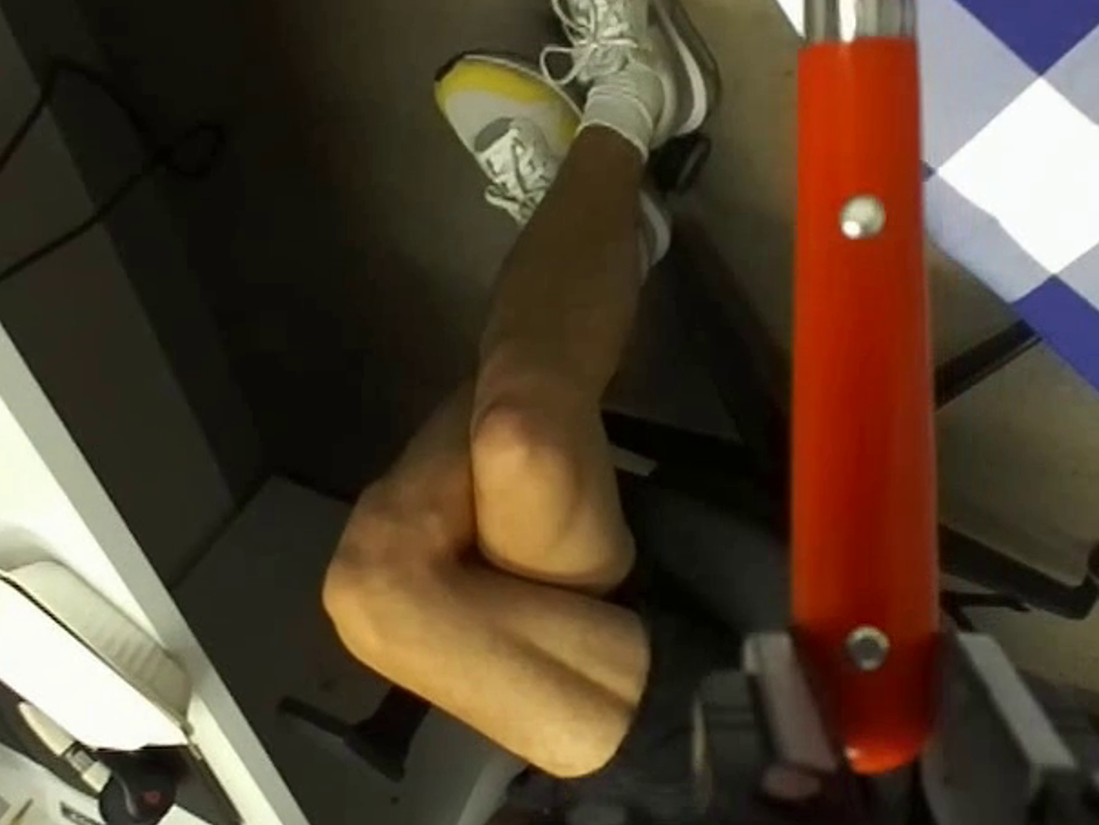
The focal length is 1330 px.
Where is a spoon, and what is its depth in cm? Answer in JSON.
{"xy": [861, 349], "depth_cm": 16.4}
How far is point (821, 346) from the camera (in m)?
0.167
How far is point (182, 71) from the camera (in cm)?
180.8
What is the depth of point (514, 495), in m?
1.059
